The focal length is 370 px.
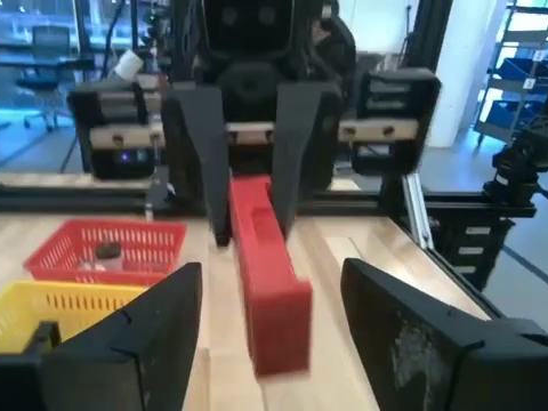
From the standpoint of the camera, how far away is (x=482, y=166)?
3617 mm

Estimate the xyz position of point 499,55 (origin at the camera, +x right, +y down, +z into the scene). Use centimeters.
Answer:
(236.8, -158.4, 409.6)

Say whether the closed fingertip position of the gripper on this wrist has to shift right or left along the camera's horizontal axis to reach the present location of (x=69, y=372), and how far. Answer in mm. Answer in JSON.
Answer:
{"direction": "left", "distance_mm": 22}

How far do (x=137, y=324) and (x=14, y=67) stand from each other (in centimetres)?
501.2

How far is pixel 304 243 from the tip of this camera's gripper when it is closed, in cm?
45.5

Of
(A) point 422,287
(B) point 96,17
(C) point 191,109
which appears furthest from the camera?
(B) point 96,17

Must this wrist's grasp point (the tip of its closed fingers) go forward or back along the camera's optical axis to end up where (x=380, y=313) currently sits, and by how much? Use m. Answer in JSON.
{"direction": "back", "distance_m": 0.025}

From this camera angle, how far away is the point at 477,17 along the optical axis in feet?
12.412

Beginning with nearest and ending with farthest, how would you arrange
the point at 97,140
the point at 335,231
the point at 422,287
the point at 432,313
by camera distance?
1. the point at 432,313
2. the point at 97,140
3. the point at 422,287
4. the point at 335,231

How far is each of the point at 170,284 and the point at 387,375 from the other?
5.2 centimetres

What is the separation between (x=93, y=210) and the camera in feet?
1.960

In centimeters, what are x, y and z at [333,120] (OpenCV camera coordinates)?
(2.7, -3.9, 17.5)

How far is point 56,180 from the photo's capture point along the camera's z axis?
27.35 inches

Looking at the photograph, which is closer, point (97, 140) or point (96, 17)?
point (97, 140)

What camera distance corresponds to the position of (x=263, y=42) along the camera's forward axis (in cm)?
19.0

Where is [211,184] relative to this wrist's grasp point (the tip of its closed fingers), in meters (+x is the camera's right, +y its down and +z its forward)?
(-0.025, -0.028, 0.032)

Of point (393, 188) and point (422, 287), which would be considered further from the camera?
point (393, 188)

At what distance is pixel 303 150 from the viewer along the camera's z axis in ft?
0.511

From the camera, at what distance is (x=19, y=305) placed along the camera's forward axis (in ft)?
1.059

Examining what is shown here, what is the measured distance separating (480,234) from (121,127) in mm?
697

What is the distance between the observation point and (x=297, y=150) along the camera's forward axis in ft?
0.510

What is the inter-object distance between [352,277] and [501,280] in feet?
7.739

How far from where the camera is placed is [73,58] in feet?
13.027

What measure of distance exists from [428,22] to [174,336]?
2.007 ft

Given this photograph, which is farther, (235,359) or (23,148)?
(23,148)

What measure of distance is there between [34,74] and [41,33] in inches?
19.36

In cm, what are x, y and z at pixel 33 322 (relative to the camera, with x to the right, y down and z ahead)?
(-22.9, 11.2, 33.0)
